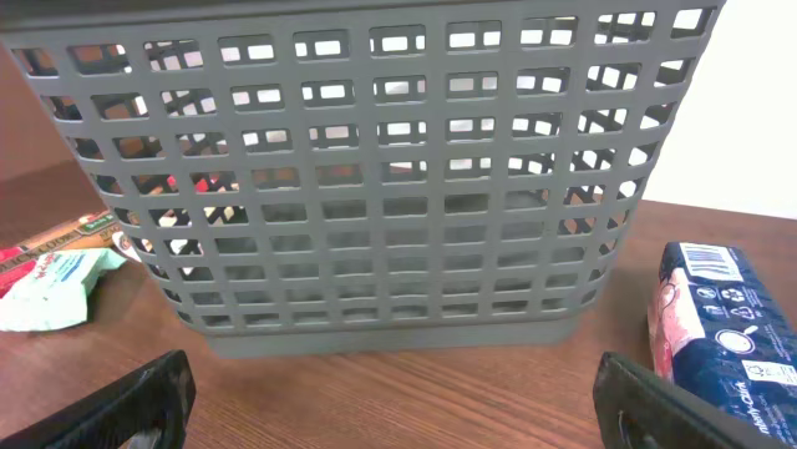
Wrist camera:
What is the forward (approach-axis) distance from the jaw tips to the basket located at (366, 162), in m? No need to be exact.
0.12 m.
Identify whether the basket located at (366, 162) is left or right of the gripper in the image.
Left.
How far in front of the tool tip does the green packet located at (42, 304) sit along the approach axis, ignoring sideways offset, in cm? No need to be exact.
23 cm.
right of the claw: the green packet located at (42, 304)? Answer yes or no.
No.
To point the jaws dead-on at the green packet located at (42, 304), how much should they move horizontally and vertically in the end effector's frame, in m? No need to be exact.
Left 0.33 m, then down 0.15 m.
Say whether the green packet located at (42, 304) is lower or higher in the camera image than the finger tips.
Higher.
